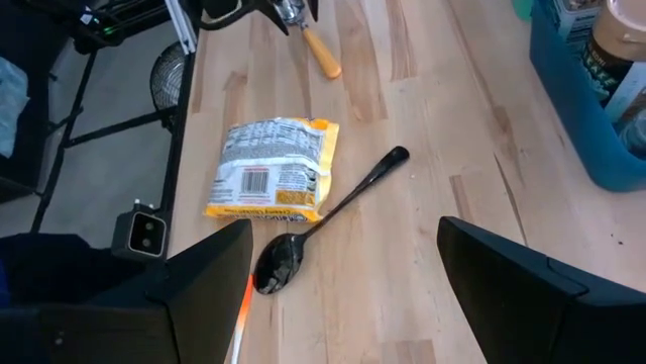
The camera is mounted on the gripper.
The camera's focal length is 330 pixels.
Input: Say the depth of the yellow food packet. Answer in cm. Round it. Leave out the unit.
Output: 32
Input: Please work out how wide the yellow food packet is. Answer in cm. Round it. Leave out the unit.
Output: 12
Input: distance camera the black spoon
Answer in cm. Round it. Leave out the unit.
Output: 32
